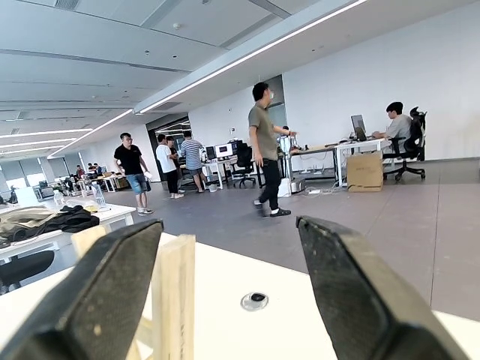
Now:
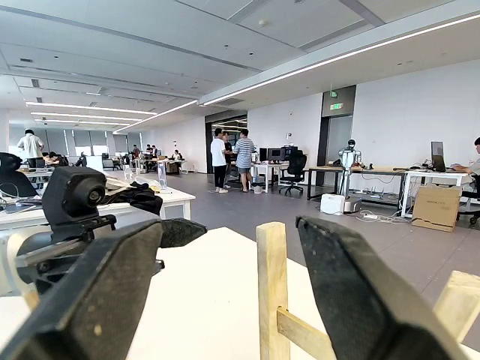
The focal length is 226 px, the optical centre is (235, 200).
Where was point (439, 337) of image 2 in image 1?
on the gripper
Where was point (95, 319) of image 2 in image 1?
on the gripper
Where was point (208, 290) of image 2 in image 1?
hidden
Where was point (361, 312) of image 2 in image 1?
on the gripper
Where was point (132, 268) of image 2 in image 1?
on the gripper
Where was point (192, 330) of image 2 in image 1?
hidden
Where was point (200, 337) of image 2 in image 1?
hidden
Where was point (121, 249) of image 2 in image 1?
on the gripper
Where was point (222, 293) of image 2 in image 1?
hidden
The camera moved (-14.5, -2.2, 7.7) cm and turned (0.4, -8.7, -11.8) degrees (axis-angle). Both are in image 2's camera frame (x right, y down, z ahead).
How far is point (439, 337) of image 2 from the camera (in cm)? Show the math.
Match in image 1: it moves with the camera, so can't triangulate
Depth by eye ≈ 4.5 cm
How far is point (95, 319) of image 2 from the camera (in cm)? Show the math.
Match in image 1: it moves with the camera, so can't triangulate
Depth by eye ≈ 6.2 cm
